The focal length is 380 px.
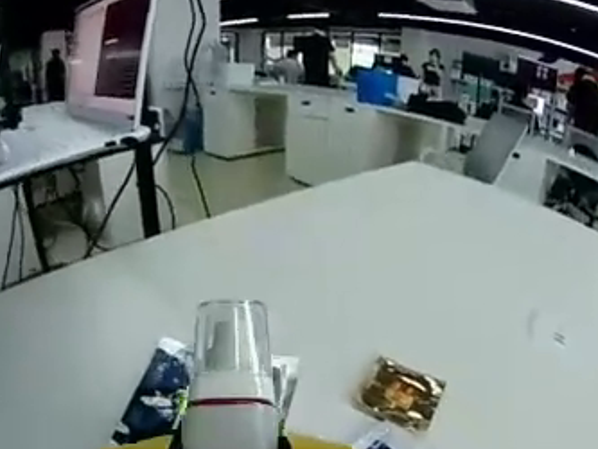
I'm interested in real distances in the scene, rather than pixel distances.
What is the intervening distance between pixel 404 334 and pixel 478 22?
632.4 centimetres

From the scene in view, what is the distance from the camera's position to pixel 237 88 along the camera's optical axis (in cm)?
334.7

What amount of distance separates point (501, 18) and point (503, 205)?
577.4 centimetres

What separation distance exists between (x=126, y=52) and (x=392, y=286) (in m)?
0.483

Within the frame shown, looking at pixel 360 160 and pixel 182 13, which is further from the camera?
pixel 182 13

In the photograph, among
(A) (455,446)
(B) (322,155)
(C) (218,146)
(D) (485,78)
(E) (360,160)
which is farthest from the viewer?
(D) (485,78)

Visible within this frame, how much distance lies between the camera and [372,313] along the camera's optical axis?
371 millimetres

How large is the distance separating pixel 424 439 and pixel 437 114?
247.2 cm

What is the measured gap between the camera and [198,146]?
12.680ft

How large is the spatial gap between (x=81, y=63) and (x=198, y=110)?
10.904ft

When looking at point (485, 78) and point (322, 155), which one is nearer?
point (322, 155)

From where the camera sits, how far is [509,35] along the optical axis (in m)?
4.771

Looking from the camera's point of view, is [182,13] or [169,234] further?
[182,13]

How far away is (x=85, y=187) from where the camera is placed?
1.845 m

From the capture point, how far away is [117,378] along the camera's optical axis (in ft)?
0.840

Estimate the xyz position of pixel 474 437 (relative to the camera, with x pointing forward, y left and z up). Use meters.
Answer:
(0.232, -0.141, -0.152)

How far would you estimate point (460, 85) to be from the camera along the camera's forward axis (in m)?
5.202

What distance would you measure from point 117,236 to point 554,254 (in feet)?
6.531

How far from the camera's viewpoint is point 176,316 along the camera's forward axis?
33.9 centimetres

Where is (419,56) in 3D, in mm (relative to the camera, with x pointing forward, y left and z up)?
(5473, -2001, 2701)

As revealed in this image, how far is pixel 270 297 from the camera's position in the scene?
382 millimetres

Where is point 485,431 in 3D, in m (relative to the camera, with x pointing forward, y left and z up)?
(0.236, -0.152, -0.150)

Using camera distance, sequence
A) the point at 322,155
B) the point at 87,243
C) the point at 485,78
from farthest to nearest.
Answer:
1. the point at 485,78
2. the point at 322,155
3. the point at 87,243
